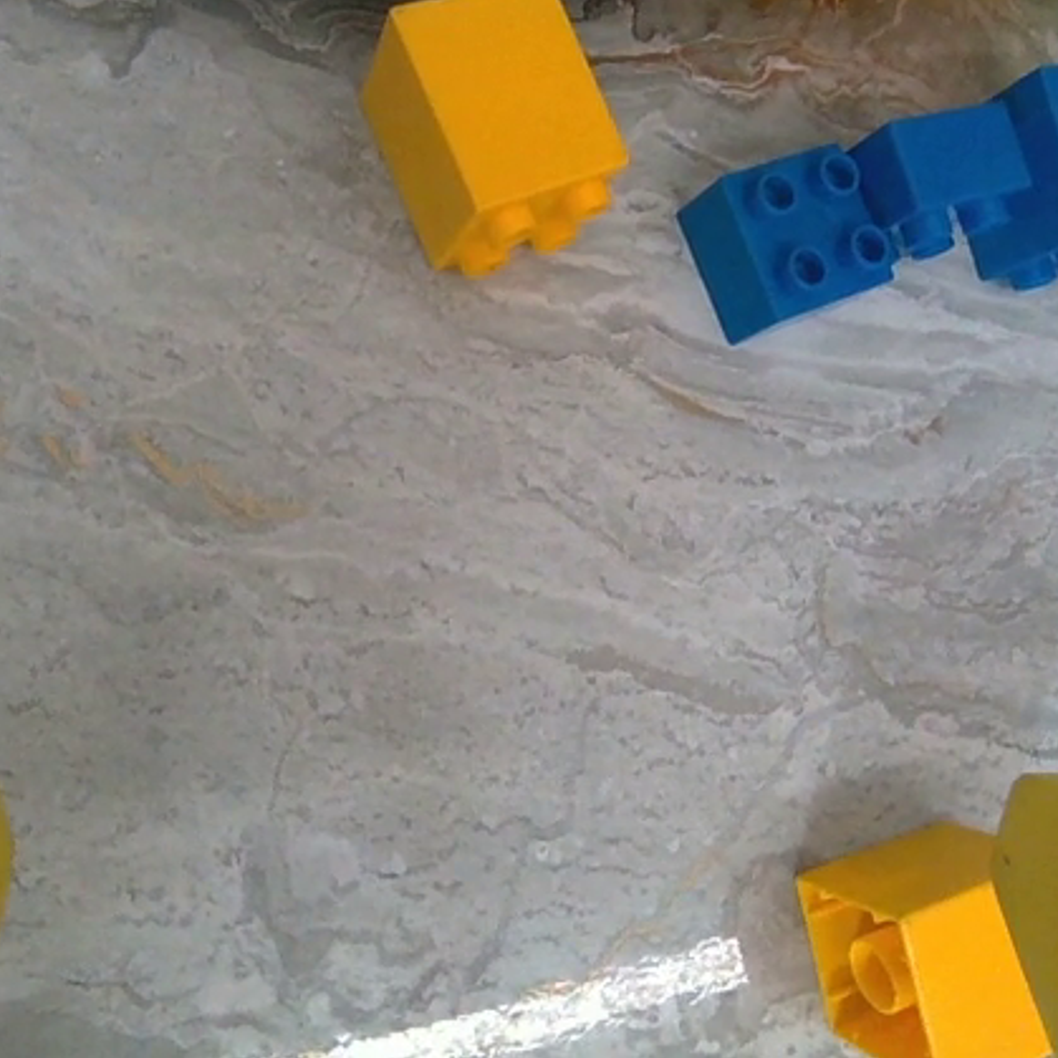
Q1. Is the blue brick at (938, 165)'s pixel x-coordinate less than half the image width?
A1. no

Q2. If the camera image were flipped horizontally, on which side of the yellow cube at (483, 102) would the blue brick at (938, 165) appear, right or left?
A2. left

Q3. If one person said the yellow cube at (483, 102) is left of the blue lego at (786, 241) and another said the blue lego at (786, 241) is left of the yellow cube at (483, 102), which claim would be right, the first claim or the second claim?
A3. the first claim

